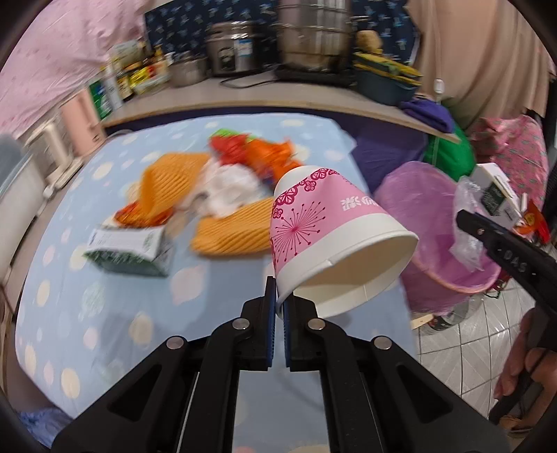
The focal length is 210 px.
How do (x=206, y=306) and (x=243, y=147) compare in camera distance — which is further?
(x=243, y=147)

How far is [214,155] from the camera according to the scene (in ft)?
1.142

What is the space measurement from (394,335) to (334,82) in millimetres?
742

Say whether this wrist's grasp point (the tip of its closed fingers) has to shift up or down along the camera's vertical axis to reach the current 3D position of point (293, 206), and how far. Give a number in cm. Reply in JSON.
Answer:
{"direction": "up", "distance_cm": 4.6}

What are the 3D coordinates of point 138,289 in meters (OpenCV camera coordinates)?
(-0.172, 0.077, 0.214)

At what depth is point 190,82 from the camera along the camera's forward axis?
2.277 feet

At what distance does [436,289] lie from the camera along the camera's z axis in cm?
20.6

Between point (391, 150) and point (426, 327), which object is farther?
point (426, 327)

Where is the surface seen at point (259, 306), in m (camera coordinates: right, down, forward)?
(-0.009, 0.036, 0.091)

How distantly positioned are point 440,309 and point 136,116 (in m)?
0.945

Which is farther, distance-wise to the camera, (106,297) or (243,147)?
(243,147)

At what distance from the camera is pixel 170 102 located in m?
0.570

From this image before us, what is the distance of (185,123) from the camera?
1.585 ft

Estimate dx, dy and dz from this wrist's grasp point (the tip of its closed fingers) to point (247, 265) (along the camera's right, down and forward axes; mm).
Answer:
(-36, 10, 111)

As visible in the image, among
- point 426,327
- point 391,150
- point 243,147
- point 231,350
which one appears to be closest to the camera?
point 231,350

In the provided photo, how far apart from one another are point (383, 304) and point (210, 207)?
23.8cm

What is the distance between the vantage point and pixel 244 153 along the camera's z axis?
1.027 feet

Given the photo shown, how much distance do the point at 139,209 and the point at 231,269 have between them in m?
0.149

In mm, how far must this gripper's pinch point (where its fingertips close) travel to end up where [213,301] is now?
118

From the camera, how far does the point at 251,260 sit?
0.246m

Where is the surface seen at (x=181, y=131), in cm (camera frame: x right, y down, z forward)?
(-24.0, -23.5, 45.4)

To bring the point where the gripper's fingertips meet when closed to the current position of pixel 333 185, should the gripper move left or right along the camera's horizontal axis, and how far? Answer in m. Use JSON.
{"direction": "right", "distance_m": 0.032}

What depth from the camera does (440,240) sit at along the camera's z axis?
0.362 m

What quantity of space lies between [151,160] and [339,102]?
19.62 inches

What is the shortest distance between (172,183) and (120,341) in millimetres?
197

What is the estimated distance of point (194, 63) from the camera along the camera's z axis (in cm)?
63.7

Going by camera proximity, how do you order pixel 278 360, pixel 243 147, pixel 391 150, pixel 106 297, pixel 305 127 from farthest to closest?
pixel 391 150, pixel 305 127, pixel 243 147, pixel 106 297, pixel 278 360
